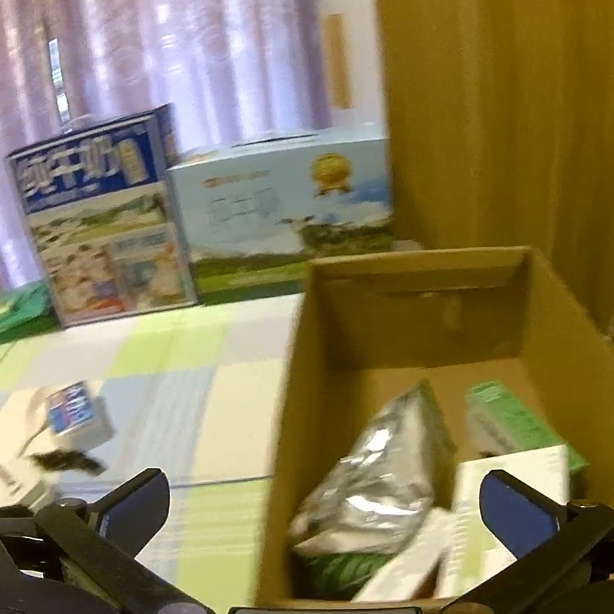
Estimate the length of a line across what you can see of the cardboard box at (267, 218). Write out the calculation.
Physical size ≈ 26.8 cm
Edges: (185, 232), (390, 198)
Apparent size = sqrt((390 - 185)^2 + (232 - 198)^2) = 208 px
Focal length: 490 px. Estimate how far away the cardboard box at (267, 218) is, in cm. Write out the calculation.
Depth = focal length * physical size / apparent size = 490 * 26.8 / 208 = 63.1 cm
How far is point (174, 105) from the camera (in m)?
1.34
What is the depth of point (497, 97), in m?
0.66
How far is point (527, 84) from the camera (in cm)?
64.5
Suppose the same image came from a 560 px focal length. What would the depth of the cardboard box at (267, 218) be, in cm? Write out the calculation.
Depth = focal length * physical size / apparent size = 560 * 26.8 / 208 = 72.2 cm
